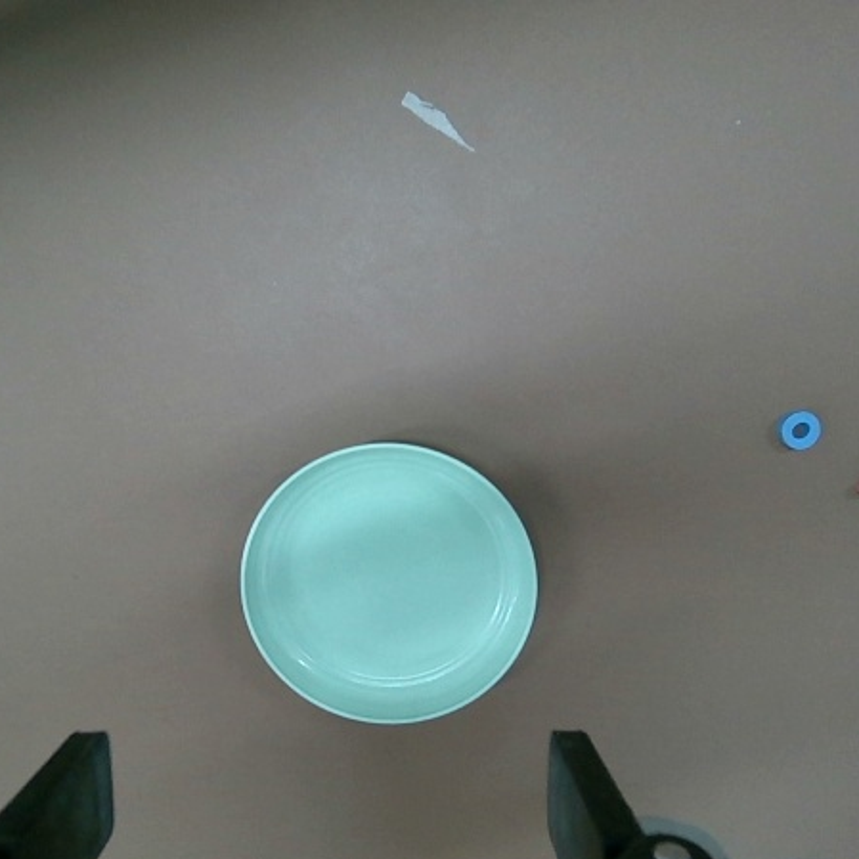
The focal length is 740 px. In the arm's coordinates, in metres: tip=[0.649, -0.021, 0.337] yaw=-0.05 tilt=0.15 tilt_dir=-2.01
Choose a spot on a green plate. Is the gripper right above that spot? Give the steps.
Green plate: at (387, 565)
Where the gripper would land: (391, 449)
Offset right in the image ~ -0.005 m
Offset up in the image ~ -0.083 m
Image right, in the arm's axes = (cos(yaw), sin(yaw)) = (cos(-0.05), sin(-0.05)) = (0.999, -0.050)
Image up, in the arm's axes = (-sin(yaw), cos(yaw)) = (0.050, 0.999)
Move = offset right * image right + offset up * image up = -0.005 * (0.999, -0.050) + (-0.083) * (0.050, 0.999) = (-0.009, -0.083) m
Target = tip + move = (0.649, -0.021) + (-0.009, -0.083) = (0.640, -0.104) m
Length of the move = sqrt((-0.009)**2 + (-0.083)**2) = 0.083 m
Lined up (within 0.02 m)? 0.083 >= 0.02, so no
